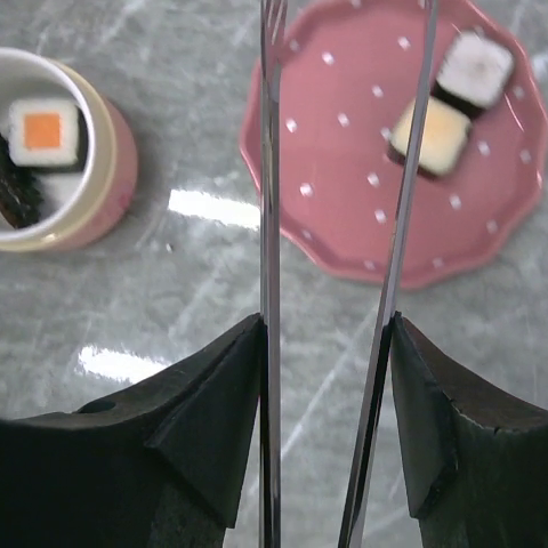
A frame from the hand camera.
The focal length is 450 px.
To get the pink bowl at (104, 171) over to the pink plate at (335, 195), would it have to go right or left in the image? Format: JSON
=> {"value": "right"}
fingertips past the pink bowl at (104, 171) after moving the gripper 9 cm forward? Format: JSON
=> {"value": false}
